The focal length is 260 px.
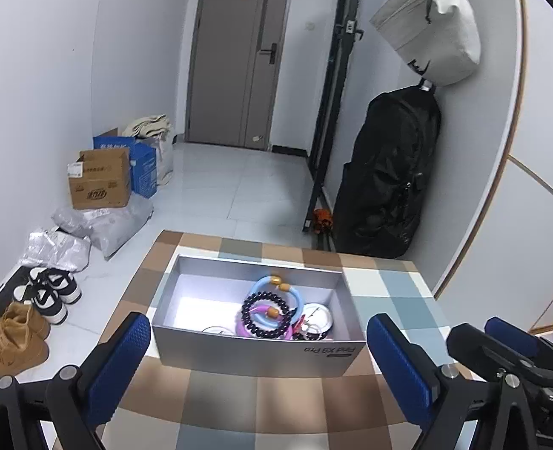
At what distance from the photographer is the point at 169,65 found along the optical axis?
1.754 m

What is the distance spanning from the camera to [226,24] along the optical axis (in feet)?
6.069

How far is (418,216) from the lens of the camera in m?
0.554

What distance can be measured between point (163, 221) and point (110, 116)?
0.696 meters

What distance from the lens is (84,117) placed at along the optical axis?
900 millimetres

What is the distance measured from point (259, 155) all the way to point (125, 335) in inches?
92.75

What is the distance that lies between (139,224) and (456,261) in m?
1.151

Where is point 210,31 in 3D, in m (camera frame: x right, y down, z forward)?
(-0.553, -1.793, 1.875)

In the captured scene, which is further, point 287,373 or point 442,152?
point 442,152

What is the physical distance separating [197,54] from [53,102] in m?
1.722

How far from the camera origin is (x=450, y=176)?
0.466 m

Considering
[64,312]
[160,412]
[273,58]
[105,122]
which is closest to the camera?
[160,412]

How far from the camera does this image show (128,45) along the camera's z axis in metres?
1.075

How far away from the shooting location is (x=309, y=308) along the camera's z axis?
290mm

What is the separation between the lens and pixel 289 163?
227.9cm

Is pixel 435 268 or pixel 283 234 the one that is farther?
pixel 283 234

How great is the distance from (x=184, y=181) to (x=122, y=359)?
1.635 metres

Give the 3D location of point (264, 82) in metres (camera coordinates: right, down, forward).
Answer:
(-0.092, -1.309, 2.167)

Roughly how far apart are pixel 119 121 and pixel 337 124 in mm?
1283

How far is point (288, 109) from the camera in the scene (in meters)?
2.305

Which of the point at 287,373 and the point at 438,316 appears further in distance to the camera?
the point at 438,316

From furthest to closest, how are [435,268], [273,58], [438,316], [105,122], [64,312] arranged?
[273,58], [105,122], [64,312], [435,268], [438,316]

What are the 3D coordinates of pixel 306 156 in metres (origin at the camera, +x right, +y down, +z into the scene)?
(0.303, -0.674, 2.529)
